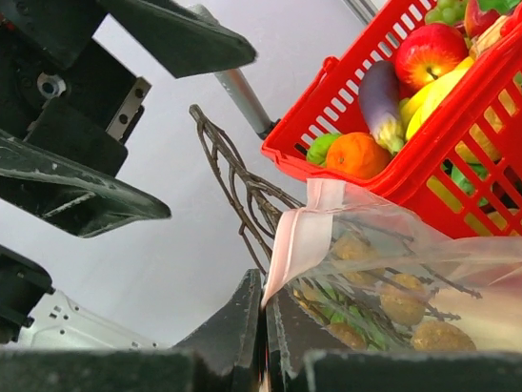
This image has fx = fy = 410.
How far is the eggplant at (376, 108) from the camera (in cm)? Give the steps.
Actual size ≈ 4.1 cm
Edge pixels: (361, 110), (397, 106)
Size in pixels = √((397 - 361)² + (110 - 106)²) = 36 px
Distance = focal length · actual size / size in pixels = 410 · 4.1 / 36 = 46.7 cm
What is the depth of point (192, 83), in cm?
80.4
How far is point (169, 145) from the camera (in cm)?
81.2
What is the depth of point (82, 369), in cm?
3.3
